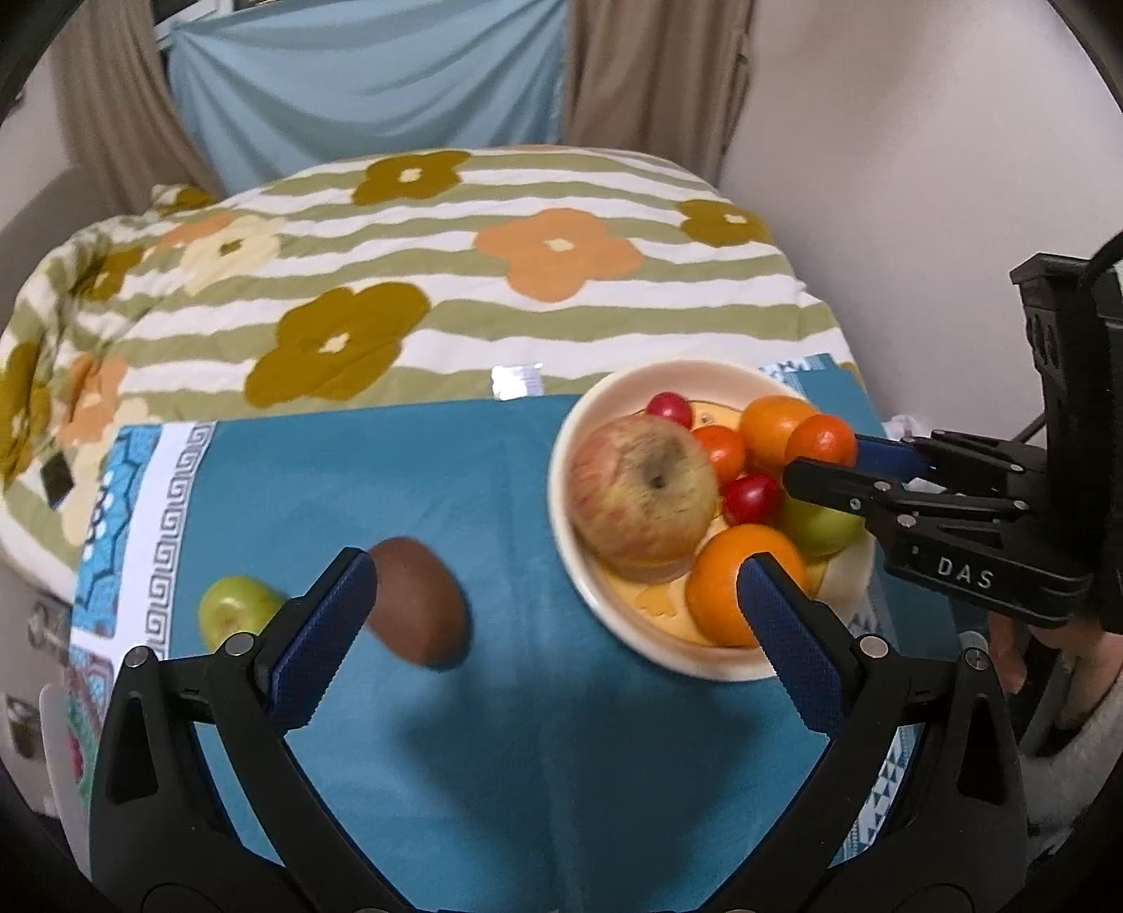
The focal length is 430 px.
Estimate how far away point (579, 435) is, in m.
0.237
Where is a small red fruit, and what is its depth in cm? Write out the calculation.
Location: (665, 404)
Endpoints: (651, 399), (693, 416)
Size in the image = sqrt((693 - 651)**2 + (416 - 399)**2) = 45 px
Actual size ~ 2.8 cm
Depth = focal length * actual size / size in the image = 430 * 2.8 / 45 = 26.8 cm
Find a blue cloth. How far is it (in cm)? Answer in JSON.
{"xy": [559, 772], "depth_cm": 16.0}
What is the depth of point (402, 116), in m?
1.033
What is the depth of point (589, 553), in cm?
21.4
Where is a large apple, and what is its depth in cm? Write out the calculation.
Location: (641, 483)
Endpoints: (572, 454), (706, 532)
Size in the image = sqrt((706 - 572)**2 + (532 - 454)**2) = 155 px
Actual size ~ 7.0 cm
Depth = focal length * actual size / size in the image = 430 * 7.0 / 155 = 19.4 cm
